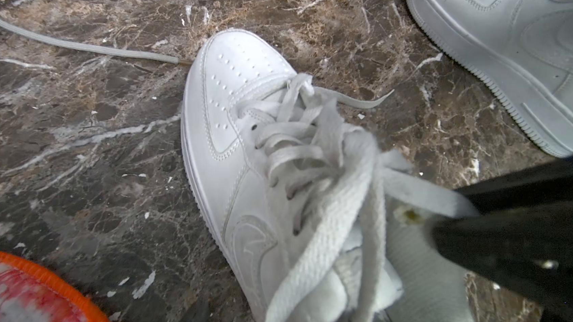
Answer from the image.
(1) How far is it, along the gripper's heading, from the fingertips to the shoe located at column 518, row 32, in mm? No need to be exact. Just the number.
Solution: 217
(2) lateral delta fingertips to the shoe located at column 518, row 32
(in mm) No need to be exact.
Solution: 265 right
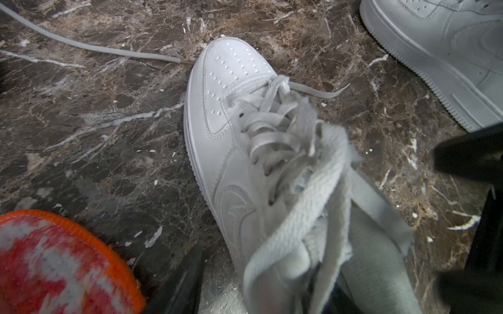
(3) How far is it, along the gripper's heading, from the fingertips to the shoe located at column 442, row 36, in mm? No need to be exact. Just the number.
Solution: 215
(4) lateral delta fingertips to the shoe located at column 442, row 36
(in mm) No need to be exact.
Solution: 265 right
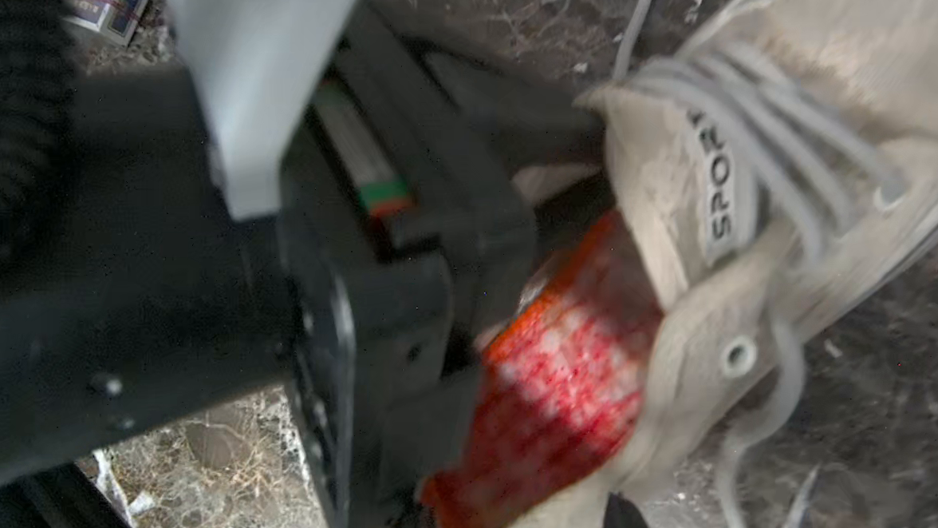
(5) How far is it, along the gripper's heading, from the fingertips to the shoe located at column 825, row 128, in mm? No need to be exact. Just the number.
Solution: 67
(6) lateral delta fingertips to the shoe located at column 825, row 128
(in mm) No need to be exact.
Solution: 77 right
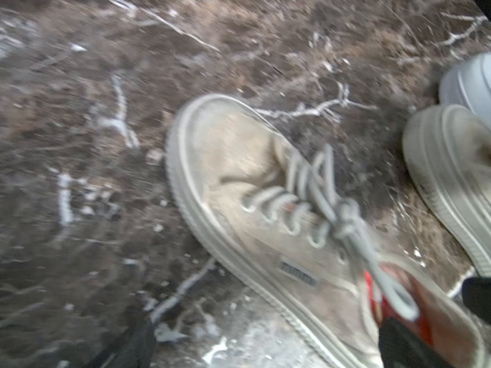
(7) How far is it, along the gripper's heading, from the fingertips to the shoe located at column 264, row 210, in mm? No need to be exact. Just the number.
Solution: 64
